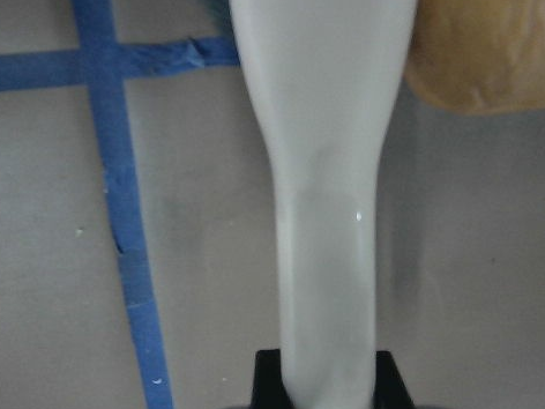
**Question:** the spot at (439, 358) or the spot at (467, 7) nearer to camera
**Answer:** spot at (467, 7)

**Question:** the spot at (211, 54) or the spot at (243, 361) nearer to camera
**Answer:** spot at (211, 54)

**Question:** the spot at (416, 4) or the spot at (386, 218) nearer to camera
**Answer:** spot at (416, 4)

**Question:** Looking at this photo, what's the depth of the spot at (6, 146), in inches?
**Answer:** 6.0

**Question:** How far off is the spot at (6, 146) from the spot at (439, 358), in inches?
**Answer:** 7.1

